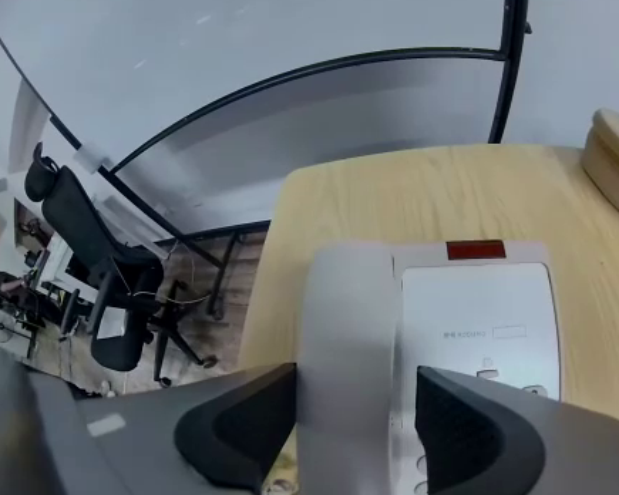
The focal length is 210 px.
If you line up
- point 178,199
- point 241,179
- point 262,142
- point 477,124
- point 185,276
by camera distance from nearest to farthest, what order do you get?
1. point 477,124
2. point 262,142
3. point 241,179
4. point 178,199
5. point 185,276

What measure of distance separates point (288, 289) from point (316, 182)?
0.563ft

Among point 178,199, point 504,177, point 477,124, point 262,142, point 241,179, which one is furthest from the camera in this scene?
point 178,199

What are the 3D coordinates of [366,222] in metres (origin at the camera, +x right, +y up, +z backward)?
(0.067, 0.031, -0.253)

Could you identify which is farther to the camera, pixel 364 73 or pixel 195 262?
pixel 195 262

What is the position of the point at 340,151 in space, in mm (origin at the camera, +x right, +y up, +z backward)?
(112, 382, -820)

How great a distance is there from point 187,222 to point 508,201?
1655mm

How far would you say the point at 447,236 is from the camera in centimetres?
20.0

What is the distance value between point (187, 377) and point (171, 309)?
43.9 cm

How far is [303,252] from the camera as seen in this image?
267 mm

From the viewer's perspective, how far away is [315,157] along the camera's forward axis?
0.871m

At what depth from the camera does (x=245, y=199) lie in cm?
116.8

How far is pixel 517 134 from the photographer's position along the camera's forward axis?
0.514m

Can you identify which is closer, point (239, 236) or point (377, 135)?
point (377, 135)

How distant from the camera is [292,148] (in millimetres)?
858

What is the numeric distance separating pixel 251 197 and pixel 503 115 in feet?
3.567

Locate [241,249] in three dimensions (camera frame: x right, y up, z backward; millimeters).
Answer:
(-452, -10, -1441)

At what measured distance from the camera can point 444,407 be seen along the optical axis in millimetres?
50

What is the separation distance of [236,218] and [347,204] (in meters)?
1.148

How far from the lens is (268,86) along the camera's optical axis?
40.6 centimetres

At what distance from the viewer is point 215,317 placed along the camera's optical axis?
126.1cm

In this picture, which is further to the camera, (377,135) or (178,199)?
(178,199)

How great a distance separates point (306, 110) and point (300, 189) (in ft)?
1.793
